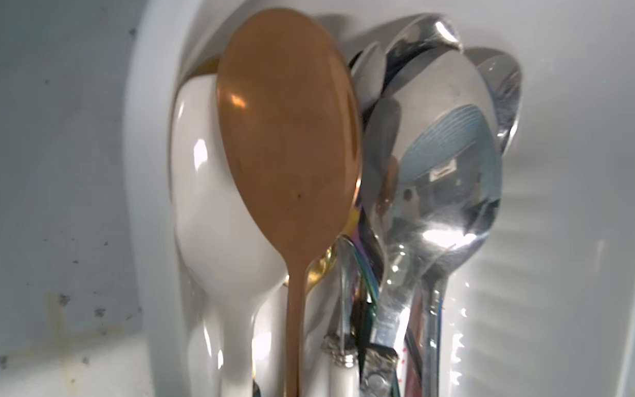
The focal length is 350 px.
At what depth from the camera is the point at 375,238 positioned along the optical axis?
0.12 meters

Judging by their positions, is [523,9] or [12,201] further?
[523,9]

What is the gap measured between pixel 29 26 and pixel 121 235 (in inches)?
2.22

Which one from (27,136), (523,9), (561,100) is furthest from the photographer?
(561,100)

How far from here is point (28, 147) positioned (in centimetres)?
9.0

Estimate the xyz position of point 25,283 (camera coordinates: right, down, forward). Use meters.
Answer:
(-0.084, 0.023, 0.094)

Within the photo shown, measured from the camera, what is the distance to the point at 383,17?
0.11m

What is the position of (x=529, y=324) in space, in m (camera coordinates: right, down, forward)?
(0.101, 0.057, 0.170)

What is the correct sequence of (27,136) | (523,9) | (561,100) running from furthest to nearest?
1. (561,100)
2. (523,9)
3. (27,136)

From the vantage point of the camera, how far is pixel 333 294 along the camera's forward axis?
0.12 meters

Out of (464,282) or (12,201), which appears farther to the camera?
(464,282)

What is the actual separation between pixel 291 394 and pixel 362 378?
0.125 feet

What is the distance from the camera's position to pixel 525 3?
13.7cm

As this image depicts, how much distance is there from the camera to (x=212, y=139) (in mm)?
95

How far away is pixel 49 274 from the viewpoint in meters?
0.10

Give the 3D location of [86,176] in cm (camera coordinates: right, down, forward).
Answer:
(-6.7, -0.6, 9.7)

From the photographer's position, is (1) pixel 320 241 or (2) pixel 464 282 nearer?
(1) pixel 320 241

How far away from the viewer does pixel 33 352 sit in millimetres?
97

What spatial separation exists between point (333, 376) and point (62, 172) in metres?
0.10

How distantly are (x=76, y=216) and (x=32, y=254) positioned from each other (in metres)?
0.01

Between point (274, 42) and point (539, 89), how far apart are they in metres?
0.12

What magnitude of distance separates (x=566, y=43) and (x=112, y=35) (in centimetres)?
17.7

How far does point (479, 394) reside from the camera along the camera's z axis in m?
0.18
